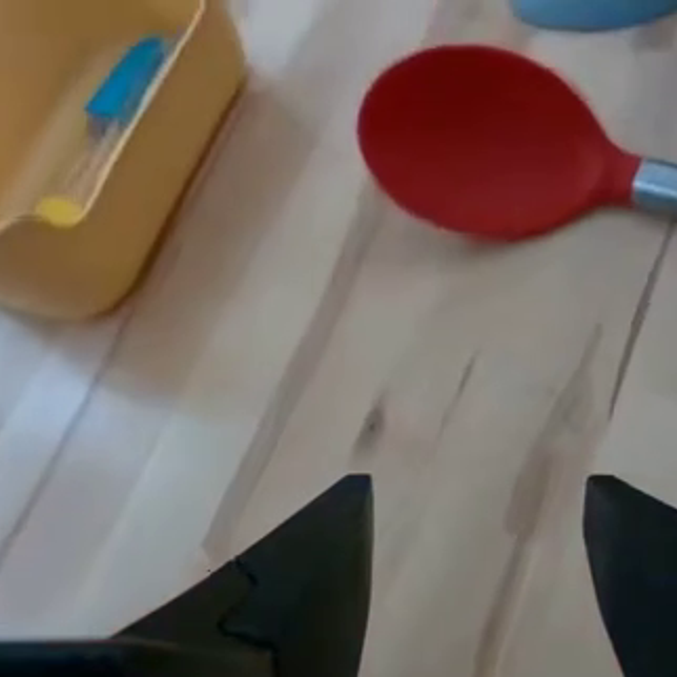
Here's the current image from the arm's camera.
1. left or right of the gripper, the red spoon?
right
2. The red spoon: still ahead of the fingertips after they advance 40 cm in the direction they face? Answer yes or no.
No
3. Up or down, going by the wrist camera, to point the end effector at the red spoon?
up
